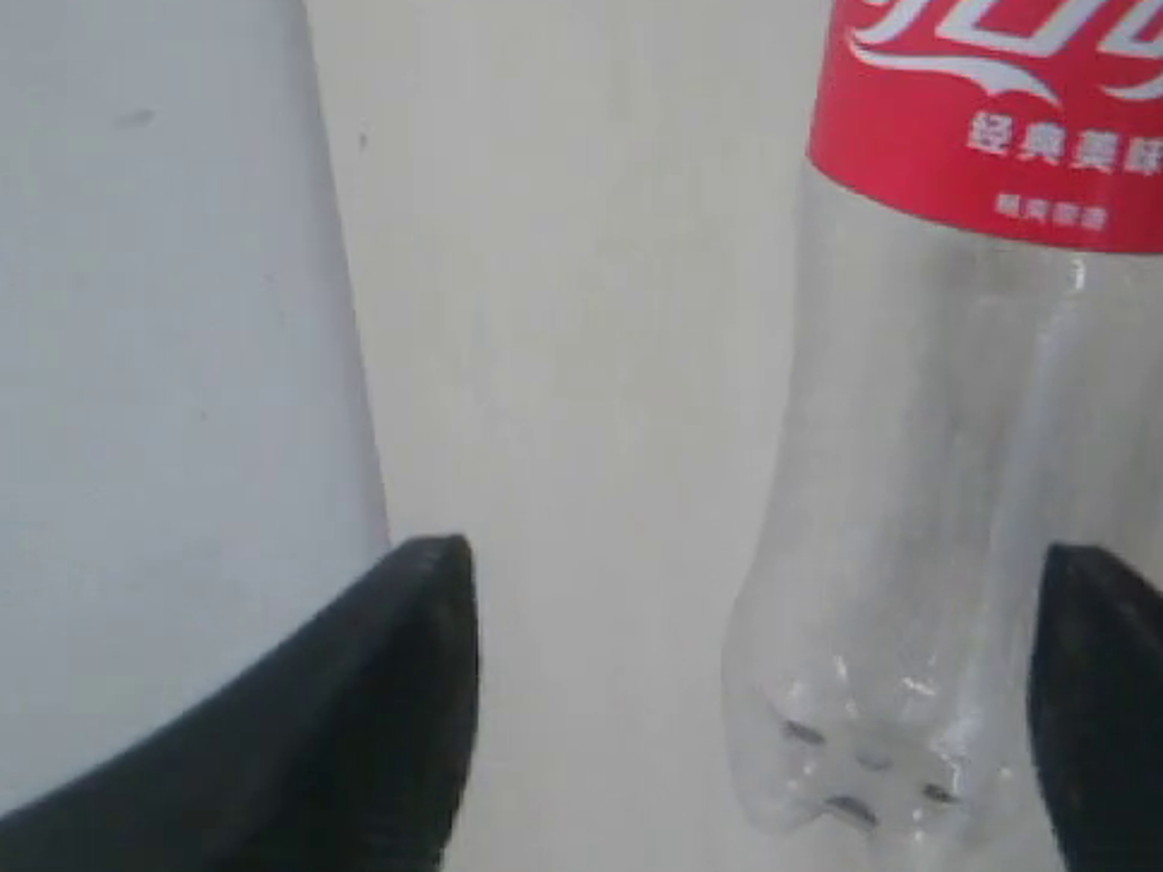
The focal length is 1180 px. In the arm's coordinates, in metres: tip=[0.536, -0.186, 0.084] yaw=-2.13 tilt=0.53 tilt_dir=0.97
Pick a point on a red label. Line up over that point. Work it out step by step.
Red label: pixel (1065, 30)
Going straight down, the gripper lands at: (1039, 355)
Gap right in the picture ~ 0.010 m
Gap up in the picture ~ 0.056 m
Picture right, in the arm's axes = (cos(yaw), sin(yaw)) = (cos(-2.13), sin(-2.13)) = (-0.531, -0.848)
Picture up, in the arm's axes = (-sin(yaw), cos(yaw)) = (0.848, -0.531)
Move = gap right * picture right + gap up * picture up = 0.010 * (-0.531, -0.848) + 0.056 * (0.848, -0.531) = (0.042, -0.038) m
New position = tip + move = (0.536, -0.186) + (0.042, -0.038) = (0.578, -0.224) m
Length of the move = sqrt(0.042**2 + (-0.038)**2) = 0.057 m
Already lined up (within 0.02 m)? 0.057 >= 0.02, so no
